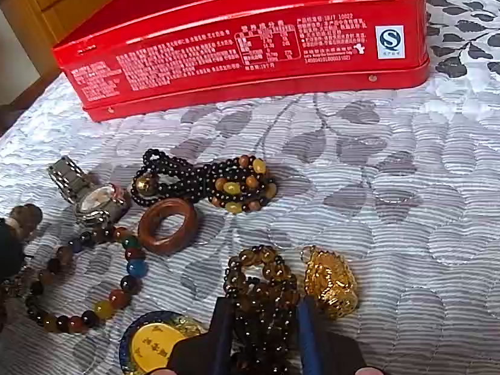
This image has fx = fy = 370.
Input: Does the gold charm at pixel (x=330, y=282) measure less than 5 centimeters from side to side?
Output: yes
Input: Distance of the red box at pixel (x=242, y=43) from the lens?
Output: It's roughly 19.0 centimeters from the lens.
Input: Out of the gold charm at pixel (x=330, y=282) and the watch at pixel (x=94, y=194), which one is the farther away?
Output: The farther one is the watch.
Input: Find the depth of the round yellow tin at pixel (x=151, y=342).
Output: Somewhere near 12.6 centimeters.
